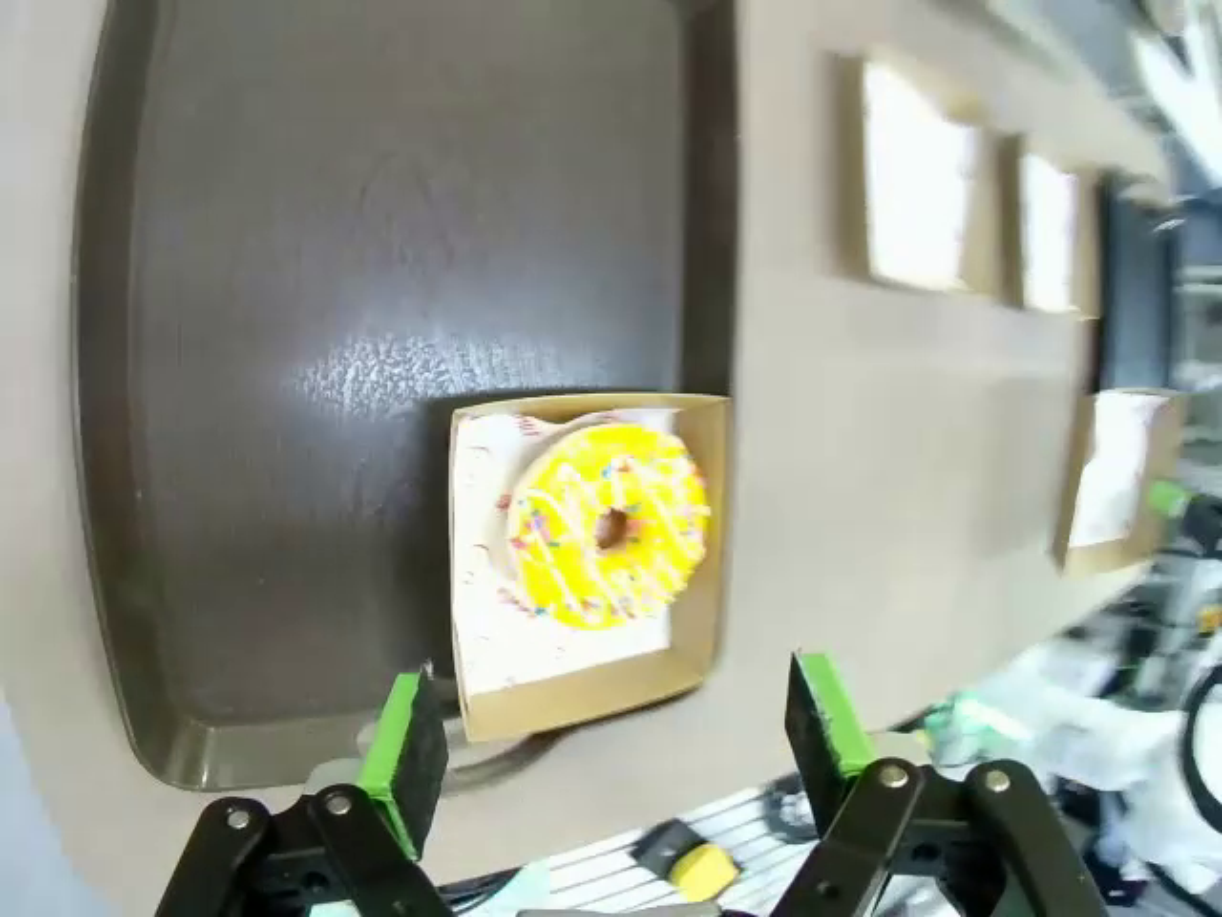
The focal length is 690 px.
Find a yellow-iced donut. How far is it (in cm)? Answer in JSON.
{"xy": [608, 511], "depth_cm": 29.3}
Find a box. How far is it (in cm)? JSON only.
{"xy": [902, 209], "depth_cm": 39.8}
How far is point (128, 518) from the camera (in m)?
0.231
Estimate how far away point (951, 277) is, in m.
0.431
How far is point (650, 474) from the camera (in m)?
0.300
